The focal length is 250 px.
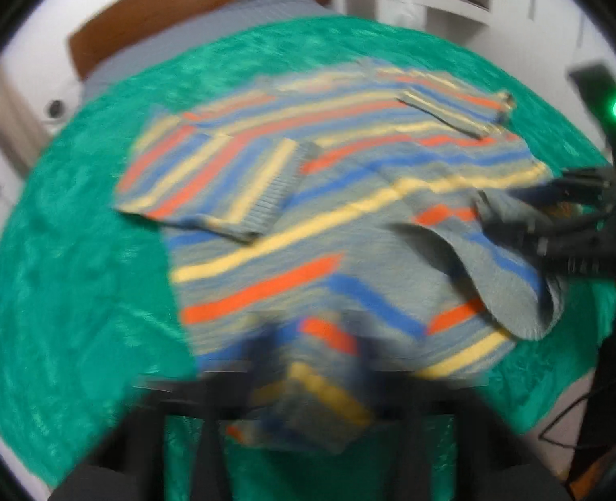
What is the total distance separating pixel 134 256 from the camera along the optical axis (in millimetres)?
153

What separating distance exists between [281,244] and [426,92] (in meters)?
0.27

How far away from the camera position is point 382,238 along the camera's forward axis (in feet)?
0.46

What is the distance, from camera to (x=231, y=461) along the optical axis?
0.09 m

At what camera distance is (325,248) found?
144 millimetres

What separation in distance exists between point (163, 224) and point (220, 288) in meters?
0.08

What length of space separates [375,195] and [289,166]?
66 millimetres

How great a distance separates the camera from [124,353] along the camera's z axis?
11.9 cm

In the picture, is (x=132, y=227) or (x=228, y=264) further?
(x=132, y=227)

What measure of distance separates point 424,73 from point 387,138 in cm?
20.0

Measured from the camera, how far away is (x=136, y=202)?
173 millimetres

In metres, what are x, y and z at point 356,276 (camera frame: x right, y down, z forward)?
(0.026, 0.014, 0.134)

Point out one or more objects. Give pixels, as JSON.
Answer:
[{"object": "brown wooden headboard", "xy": [151, 24]}, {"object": "shiny green patterned bedspread", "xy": [70, 268]}]

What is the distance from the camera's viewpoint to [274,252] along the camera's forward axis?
0.472 feet

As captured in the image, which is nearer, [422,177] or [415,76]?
[422,177]

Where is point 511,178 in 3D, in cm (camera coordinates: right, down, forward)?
(18.5, -6.7, 16.2)

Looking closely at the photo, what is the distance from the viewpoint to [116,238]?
16.5 centimetres

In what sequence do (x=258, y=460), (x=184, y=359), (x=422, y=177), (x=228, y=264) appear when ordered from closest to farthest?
(x=258, y=460) < (x=184, y=359) < (x=228, y=264) < (x=422, y=177)
